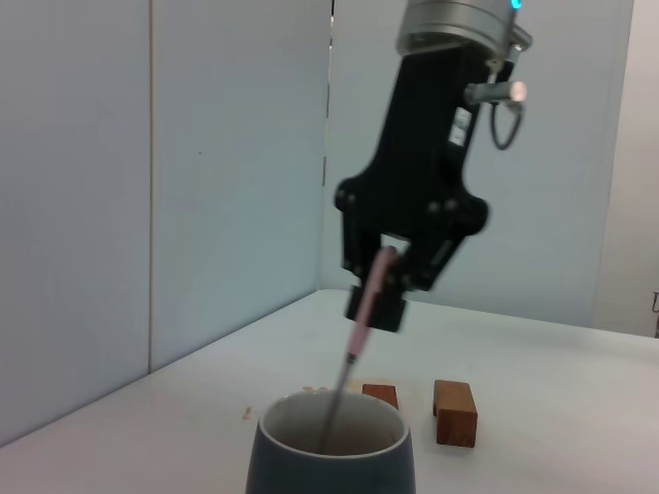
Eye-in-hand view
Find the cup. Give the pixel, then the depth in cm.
column 332, row 462, 29.1 cm
